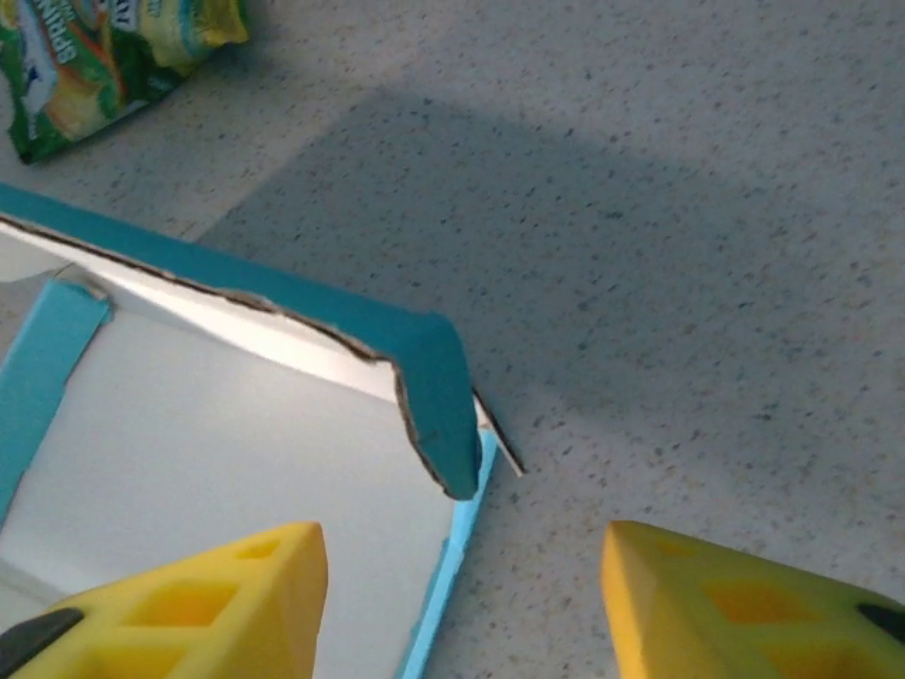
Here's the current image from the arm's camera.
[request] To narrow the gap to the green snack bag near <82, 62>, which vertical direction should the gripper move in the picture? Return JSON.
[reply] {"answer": "up"}
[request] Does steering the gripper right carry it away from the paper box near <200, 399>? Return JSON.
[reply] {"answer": true}
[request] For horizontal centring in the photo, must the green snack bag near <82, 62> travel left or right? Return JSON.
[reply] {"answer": "right"}
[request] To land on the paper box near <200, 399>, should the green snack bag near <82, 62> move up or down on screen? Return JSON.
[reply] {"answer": "down"}
